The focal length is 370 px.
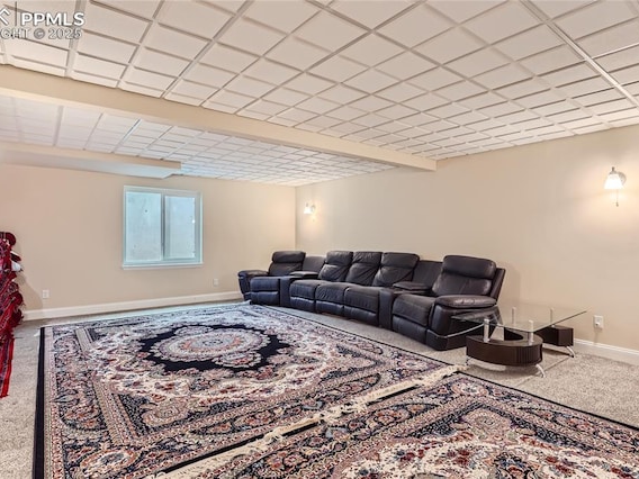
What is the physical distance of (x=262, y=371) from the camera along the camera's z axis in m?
3.15

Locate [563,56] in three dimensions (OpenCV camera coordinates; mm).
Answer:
(1503, -1132, 2386)

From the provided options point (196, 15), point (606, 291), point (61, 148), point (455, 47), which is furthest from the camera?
point (61, 148)

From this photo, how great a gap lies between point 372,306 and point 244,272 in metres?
2.72

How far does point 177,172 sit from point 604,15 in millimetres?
5457

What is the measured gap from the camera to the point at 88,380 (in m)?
2.90

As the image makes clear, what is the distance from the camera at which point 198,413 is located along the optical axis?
2.41m

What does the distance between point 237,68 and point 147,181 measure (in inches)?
172

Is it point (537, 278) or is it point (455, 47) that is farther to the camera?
point (537, 278)

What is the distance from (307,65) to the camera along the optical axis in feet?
8.15

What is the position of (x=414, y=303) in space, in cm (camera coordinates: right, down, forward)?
(107, 72, 428)

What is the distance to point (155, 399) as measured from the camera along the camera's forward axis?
8.53 feet

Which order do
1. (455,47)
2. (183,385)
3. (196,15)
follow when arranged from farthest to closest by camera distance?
(183,385) → (455,47) → (196,15)

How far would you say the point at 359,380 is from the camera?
9.81ft

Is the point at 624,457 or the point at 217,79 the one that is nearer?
the point at 624,457

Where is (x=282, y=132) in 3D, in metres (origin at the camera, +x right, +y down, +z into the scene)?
(-0.38, -1.10, 3.82)

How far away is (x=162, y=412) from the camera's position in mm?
2420

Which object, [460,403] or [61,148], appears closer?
[460,403]

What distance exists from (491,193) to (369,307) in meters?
2.10

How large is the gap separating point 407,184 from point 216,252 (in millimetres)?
3679

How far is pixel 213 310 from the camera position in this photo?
572cm

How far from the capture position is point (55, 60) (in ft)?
7.72

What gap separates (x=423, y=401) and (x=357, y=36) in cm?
239
